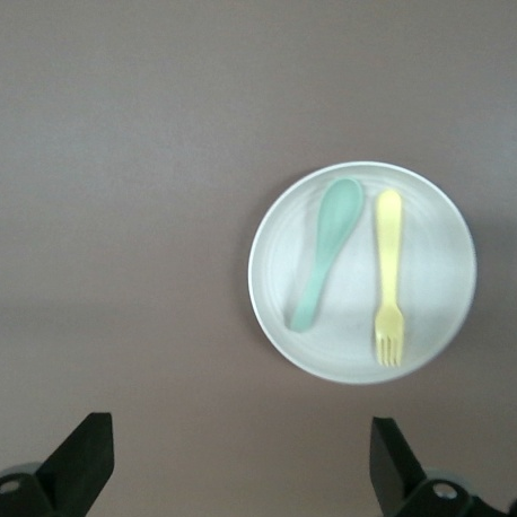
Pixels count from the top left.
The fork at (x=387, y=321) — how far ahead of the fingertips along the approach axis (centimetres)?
24.4 centimetres.
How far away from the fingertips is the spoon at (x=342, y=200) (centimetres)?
26.8 centimetres.
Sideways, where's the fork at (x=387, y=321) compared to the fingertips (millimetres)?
120 millimetres to the right.
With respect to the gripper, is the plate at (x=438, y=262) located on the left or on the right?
Right.
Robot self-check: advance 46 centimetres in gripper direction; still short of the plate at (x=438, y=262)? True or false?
False.
